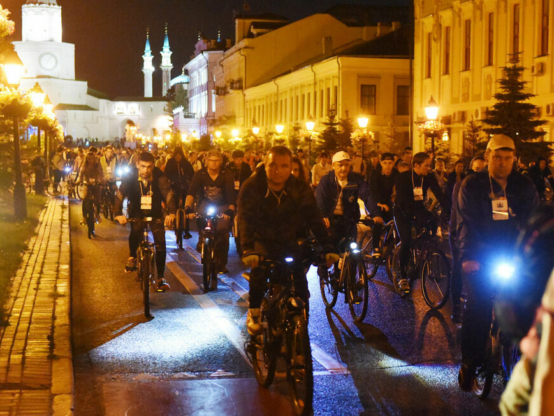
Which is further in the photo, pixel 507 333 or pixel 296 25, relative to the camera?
pixel 296 25

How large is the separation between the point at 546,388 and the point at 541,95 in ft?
84.9

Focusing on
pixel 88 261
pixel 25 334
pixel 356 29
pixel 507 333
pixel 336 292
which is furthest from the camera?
pixel 356 29

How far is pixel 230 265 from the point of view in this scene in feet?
46.3

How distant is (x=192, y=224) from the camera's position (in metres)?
23.2

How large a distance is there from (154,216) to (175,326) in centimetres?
177

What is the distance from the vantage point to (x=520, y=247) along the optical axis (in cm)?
460

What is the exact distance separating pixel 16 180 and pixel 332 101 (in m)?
31.0

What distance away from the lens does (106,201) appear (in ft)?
79.1

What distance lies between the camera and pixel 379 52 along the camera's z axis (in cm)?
4875

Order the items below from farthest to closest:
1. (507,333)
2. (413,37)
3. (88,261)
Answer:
(413,37), (88,261), (507,333)

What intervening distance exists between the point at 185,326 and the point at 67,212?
1804cm

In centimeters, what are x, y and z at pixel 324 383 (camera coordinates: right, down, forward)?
(36, 135, 664)

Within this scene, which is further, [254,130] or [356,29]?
[356,29]

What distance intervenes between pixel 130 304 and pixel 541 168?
14561mm

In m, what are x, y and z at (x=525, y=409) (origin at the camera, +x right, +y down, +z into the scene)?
(0.69, 0.56, 2.39)

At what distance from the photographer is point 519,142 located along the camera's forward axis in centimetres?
2250

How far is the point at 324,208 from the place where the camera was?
33.2ft

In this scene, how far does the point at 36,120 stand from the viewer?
32.6 meters

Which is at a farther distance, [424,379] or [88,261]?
[88,261]

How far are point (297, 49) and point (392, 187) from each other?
2470 inches

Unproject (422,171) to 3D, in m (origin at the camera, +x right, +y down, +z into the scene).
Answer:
(1.79, -0.44, 10.65)

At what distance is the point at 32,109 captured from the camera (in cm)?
2265
